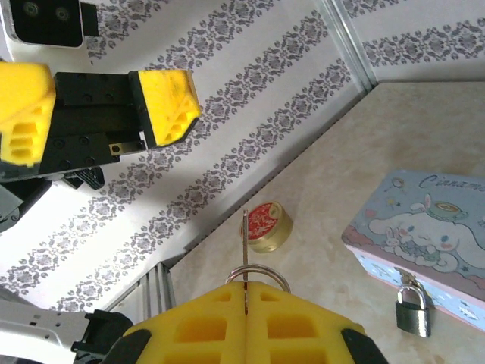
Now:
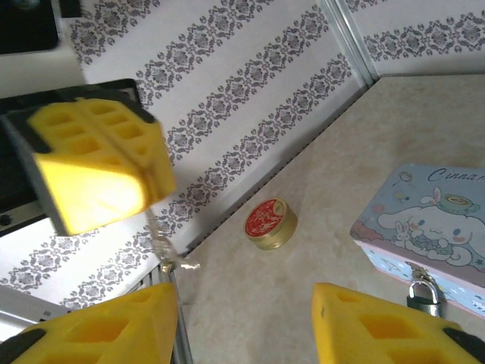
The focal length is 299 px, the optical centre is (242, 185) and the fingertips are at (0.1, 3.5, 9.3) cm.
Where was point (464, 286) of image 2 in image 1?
[450, 292]
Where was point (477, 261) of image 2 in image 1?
[463, 268]
